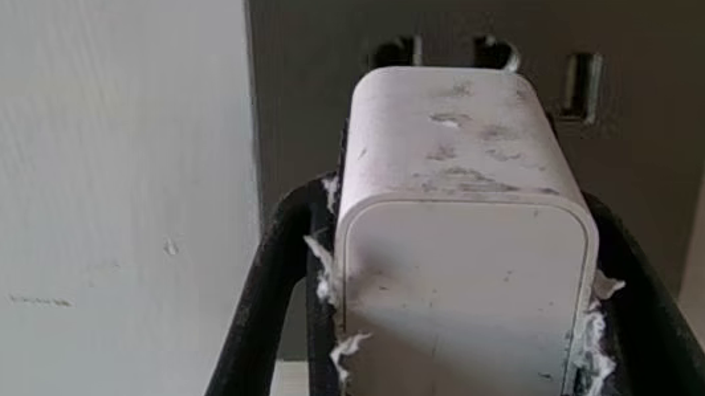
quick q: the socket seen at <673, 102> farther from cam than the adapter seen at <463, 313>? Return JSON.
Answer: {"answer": true}
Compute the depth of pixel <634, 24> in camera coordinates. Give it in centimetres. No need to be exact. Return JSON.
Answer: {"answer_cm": 15}
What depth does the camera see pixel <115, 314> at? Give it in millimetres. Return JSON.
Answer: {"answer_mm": 187}
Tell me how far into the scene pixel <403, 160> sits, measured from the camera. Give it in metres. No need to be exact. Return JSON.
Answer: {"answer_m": 0.10}
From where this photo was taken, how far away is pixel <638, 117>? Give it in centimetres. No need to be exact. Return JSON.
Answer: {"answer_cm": 16}
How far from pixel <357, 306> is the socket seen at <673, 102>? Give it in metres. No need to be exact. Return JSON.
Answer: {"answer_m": 0.09}
